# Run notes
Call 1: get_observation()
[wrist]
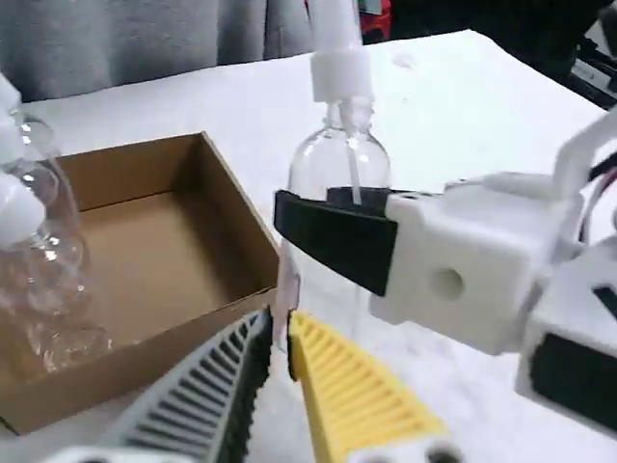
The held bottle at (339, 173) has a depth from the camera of 16.0 cm.
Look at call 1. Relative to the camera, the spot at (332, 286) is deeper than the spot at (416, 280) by 3.4 cm.
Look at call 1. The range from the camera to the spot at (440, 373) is 26.1 cm.
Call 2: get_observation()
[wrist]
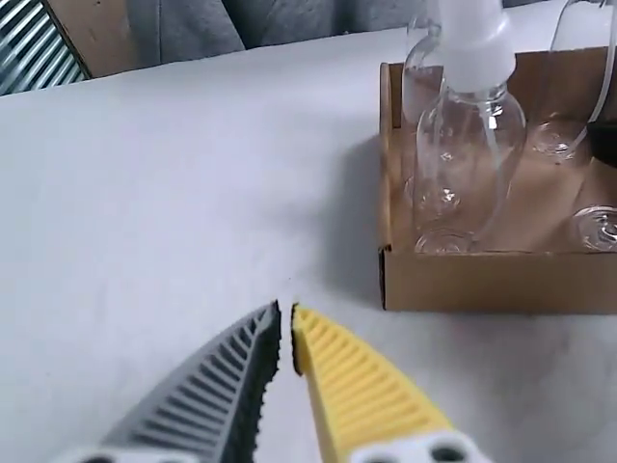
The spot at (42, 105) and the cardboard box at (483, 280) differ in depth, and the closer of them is the cardboard box at (483, 280).
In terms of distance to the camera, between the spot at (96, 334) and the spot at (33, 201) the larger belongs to the spot at (33, 201).
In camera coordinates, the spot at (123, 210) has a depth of 27.3 cm.
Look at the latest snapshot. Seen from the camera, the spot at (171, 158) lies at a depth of 29.9 cm.
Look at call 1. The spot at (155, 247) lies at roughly 31.1 cm from the camera.
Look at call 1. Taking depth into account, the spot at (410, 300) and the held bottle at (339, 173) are 5.4 cm apart.
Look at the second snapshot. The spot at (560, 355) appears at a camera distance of 18.3 cm.
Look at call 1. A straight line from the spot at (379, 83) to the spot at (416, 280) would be 41.6 cm long.
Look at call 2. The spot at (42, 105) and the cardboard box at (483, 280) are 37.4 cm apart.
